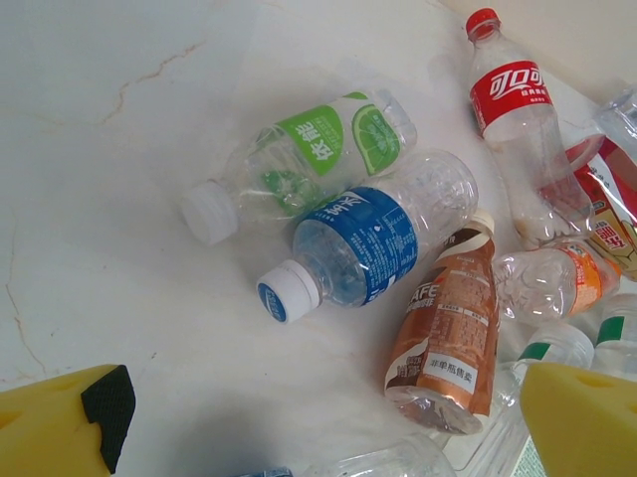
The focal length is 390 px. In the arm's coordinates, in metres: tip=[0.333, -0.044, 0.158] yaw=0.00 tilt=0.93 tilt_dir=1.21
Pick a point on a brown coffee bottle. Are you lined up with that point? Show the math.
Brown coffee bottle: pixel (443, 328)
Spot straight below the gripper: (216, 394)
Offset right in the image: about 0.115 m
Offset up in the image: about 0.034 m
Image right, in the arm's axes = (cos(yaw), sin(yaw)) = (cos(0.00), sin(0.00)) = (1.000, 0.000)
Image up, in the arm's axes = (-sin(yaw), cos(yaw)) = (0.000, 1.000)
Move = offset right * image right + offset up * image up = 0.115 * (1.000, 0.000) + 0.034 * (0.000, 1.000) = (0.115, 0.034) m
Target = tip + move = (0.333, -0.044) + (0.115, 0.034) = (0.448, -0.010) m
Distance to move = sqrt(0.115^2 + 0.034^2) = 0.120 m
Lined up (within 0.02 m)? 0.120 >= 0.02, so no
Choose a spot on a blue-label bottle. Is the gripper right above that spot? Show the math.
Blue-label bottle: pixel (368, 238)
Spot straight below the gripper: (216, 394)
Offset right in the image: about 0.061 m
Offset up in the image: about 0.076 m
Image right, in the arm's axes = (cos(yaw), sin(yaw)) = (cos(0.00), sin(0.00)) = (1.000, 0.000)
Image up, in the arm's axes = (-sin(yaw), cos(yaw)) = (0.000, 1.000)
Move = offset right * image right + offset up * image up = 0.061 * (1.000, 0.000) + 0.076 * (0.000, 1.000) = (0.061, 0.076) m
Target = tip + move = (0.333, -0.044) + (0.061, 0.076) = (0.394, 0.032) m
Distance to move = sqrt(0.061^2 + 0.076^2) = 0.097 m
Lined up (within 0.02 m)? 0.097 >= 0.02, so no
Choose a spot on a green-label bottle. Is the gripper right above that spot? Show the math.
Green-label bottle: pixel (309, 154)
Spot straight below the gripper: (216, 394)
Offset right in the image: about 0.029 m
Offset up in the image: about 0.124 m
Image right, in the arm's axes = (cos(yaw), sin(yaw)) = (cos(0.00), sin(0.00)) = (1.000, 0.000)
Image up, in the arm's axes = (-sin(yaw), cos(yaw)) = (0.000, 1.000)
Move = offset right * image right + offset up * image up = 0.029 * (1.000, 0.000) + 0.124 * (0.000, 1.000) = (0.029, 0.124) m
Target = tip + move = (0.333, -0.044) + (0.029, 0.124) = (0.362, 0.080) m
Distance to move = sqrt(0.029^2 + 0.124^2) = 0.127 m
Lined up (within 0.02 m)? 0.127 >= 0.02, so no
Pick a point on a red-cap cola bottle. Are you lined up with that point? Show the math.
Red-cap cola bottle: pixel (508, 99)
Spot straight below the gripper: (216, 394)
Offset right in the image: about 0.220 m
Offset up in the image: about 0.238 m
Image right, in the arm's axes = (cos(yaw), sin(yaw)) = (cos(0.00), sin(0.00)) = (1.000, 0.000)
Image up, in the arm's axes = (-sin(yaw), cos(yaw)) = (0.000, 1.000)
Move = offset right * image right + offset up * image up = 0.220 * (1.000, 0.000) + 0.238 * (0.000, 1.000) = (0.220, 0.238) m
Target = tip + move = (0.333, -0.044) + (0.220, 0.238) = (0.553, 0.194) m
Distance to move = sqrt(0.220^2 + 0.238^2) = 0.324 m
Lined up (within 0.02 m)? 0.324 >= 0.02, so no
